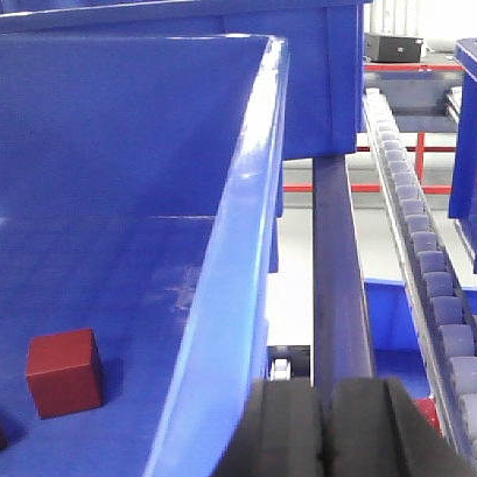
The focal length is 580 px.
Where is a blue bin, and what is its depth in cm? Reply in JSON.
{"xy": [224, 293], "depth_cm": 16.3}
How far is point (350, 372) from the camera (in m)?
0.356
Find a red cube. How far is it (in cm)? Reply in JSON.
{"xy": [64, 371], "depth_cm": 32.9}
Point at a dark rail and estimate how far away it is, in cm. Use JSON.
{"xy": [337, 281], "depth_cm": 44.6}
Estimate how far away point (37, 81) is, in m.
0.498
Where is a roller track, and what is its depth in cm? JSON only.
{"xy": [446, 316], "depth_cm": 45.9}
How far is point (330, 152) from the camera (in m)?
0.644
